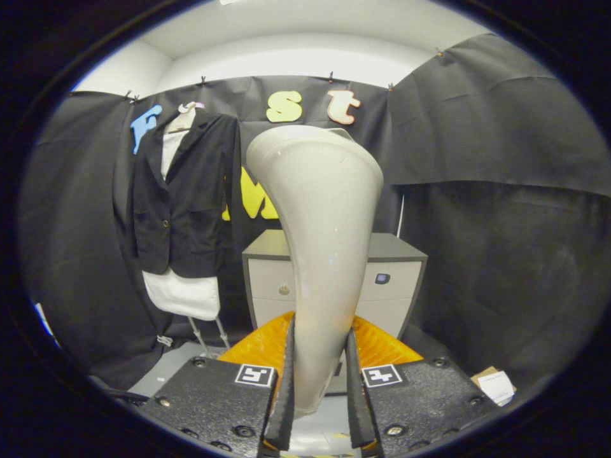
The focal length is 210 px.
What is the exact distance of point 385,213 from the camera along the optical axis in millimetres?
1085

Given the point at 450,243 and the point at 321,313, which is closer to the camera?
the point at 321,313

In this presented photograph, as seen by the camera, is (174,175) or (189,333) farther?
(189,333)

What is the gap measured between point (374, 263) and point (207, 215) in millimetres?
517

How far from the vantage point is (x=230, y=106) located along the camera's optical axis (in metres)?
0.879

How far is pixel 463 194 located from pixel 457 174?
10.1 cm

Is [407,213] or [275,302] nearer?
[275,302]

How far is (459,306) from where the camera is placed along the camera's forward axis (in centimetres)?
54.4

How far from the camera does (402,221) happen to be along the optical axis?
1.023 m

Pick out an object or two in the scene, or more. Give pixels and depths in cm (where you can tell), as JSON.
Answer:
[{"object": "garment steamer", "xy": [318, 254]}, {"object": "hanging jacket", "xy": [185, 196], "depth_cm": 56.5}]

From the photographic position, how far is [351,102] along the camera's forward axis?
0.930 metres

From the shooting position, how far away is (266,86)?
2.885 feet

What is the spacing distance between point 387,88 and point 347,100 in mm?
325

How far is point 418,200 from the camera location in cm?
87.2

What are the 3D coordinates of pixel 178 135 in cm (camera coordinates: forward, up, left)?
(53.7, 37.5, 45.5)

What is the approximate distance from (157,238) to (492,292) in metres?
1.114

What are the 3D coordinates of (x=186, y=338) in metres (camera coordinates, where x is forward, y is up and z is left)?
(1.219, -1.003, 1.009)

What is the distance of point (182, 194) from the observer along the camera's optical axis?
56.3 centimetres
